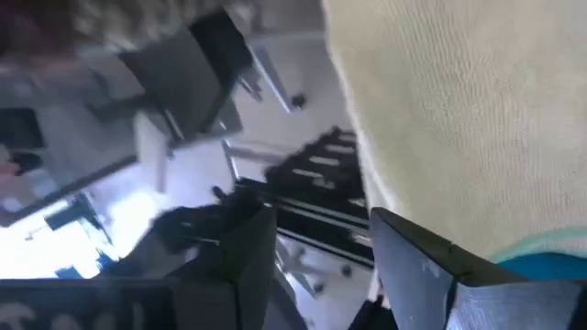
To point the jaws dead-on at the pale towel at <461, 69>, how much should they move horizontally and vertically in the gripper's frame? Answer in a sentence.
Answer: To center the pale towel at <461, 69> on the tool axis, the gripper moves 6.8 centimetres to the right and 5.0 centimetres up.
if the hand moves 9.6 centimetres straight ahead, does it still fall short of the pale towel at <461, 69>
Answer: No.
